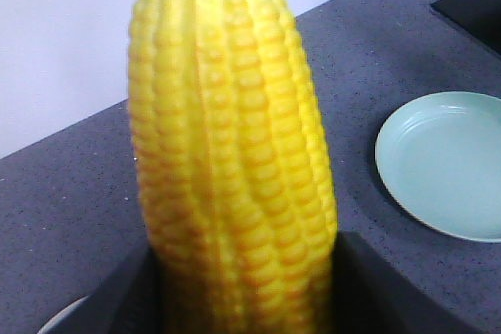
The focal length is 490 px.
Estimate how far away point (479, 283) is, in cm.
47.3
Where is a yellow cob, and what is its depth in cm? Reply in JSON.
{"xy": [234, 175], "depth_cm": 9.4}
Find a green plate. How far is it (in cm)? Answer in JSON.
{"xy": [468, 161], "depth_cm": 55.1}
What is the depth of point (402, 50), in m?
0.67
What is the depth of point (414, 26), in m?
0.70
